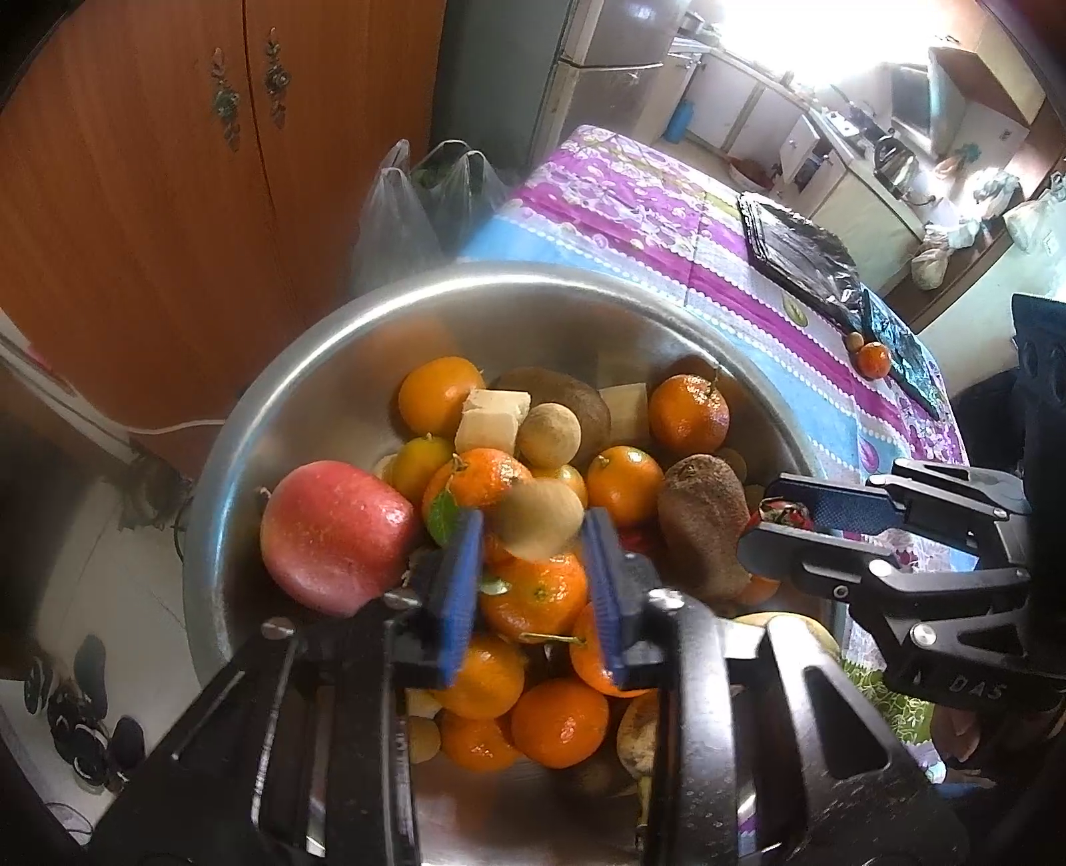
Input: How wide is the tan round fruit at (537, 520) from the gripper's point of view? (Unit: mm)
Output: Best guess: 25 mm.
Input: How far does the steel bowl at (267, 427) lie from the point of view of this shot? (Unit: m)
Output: Maybe 0.137 m.
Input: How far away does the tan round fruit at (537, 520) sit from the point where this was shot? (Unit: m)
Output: Roughly 0.109 m.
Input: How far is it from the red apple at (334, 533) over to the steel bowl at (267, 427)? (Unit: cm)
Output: Somewhere around 5.5 cm.
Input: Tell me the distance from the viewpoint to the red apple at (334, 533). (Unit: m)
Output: Somewhere near 0.119 m.
